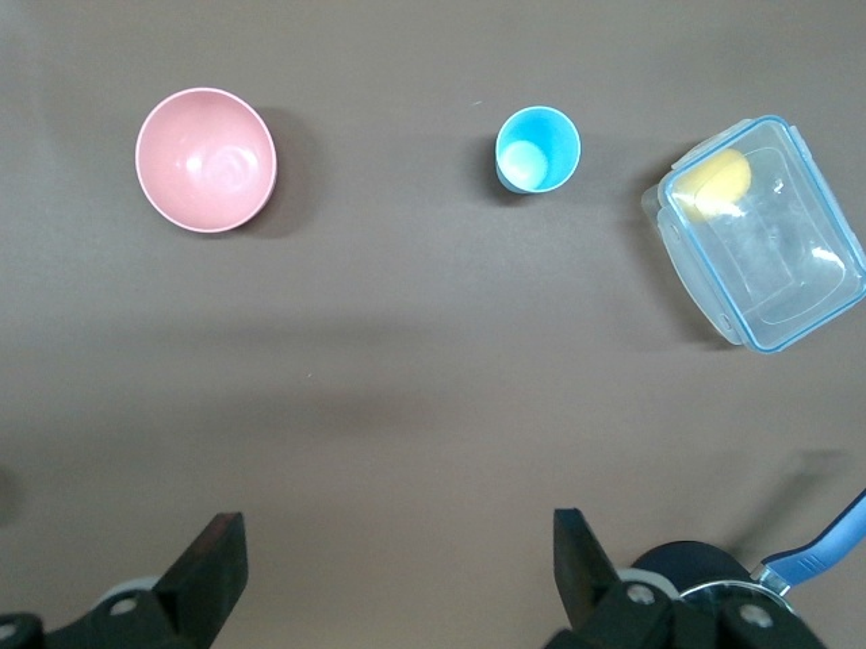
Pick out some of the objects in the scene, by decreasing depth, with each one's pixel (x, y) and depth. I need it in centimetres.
1. blue cup: [537, 149]; 54.4 cm
2. pink bowl: [206, 160]; 54.3 cm
3. clear plastic food container: [748, 222]; 49.9 cm
4. yellow lemon: [713, 188]; 48.9 cm

